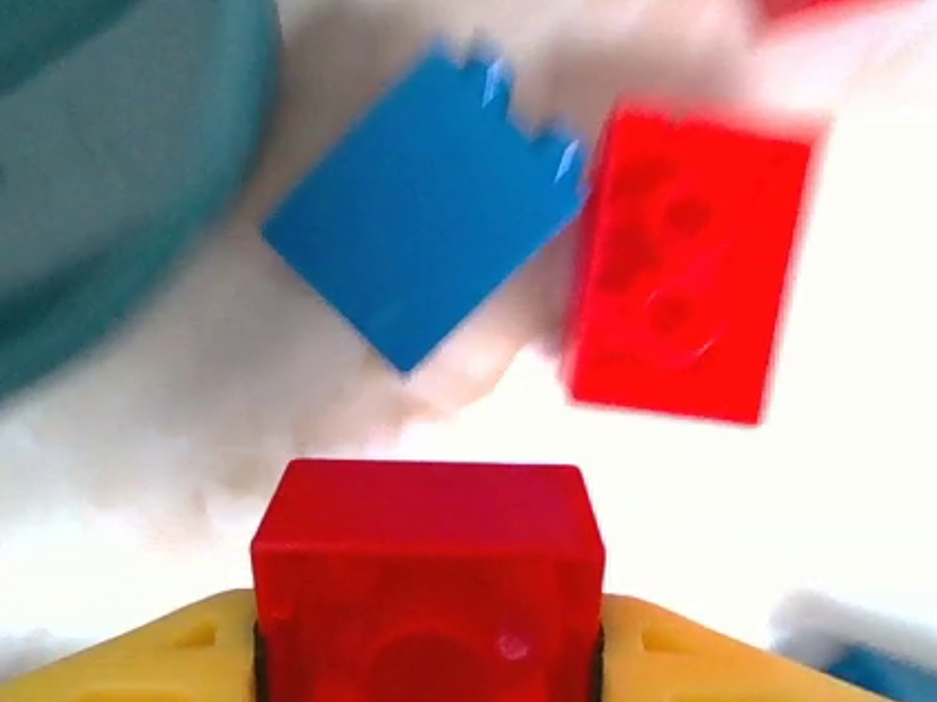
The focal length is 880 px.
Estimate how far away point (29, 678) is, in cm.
7.1
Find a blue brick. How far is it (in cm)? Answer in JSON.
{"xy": [434, 201], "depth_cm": 12.6}
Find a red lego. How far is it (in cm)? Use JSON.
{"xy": [429, 594], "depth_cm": 7.5}
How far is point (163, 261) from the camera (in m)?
0.10
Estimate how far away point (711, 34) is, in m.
0.15
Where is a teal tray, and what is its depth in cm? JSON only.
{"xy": [49, 16], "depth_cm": 15.4}
